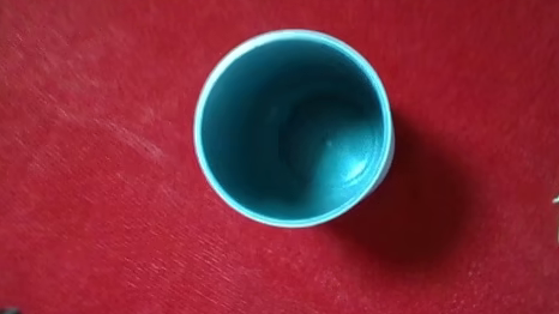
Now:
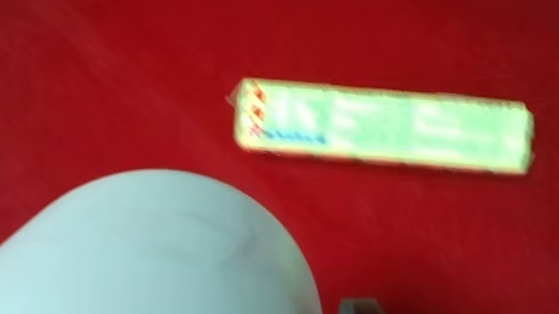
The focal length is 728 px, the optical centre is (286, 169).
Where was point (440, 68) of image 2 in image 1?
out of view
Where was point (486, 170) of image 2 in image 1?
out of view
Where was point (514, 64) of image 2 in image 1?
out of view
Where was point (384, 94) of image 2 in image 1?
out of view
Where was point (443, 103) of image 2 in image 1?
out of view
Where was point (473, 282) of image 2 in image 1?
out of view
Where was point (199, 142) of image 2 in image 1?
[516, 236]
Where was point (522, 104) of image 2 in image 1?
out of view
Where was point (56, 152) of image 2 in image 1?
[377, 238]
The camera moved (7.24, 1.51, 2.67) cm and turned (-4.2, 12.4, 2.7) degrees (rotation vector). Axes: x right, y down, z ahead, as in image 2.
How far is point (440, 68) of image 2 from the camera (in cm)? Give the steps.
Same point in image 1: out of view, so can't triangulate
Estimated depth ≈ 34.0 cm
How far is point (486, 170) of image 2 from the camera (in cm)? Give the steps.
Same point in image 1: out of view, so can't triangulate
Estimated depth ≈ 34.3 cm
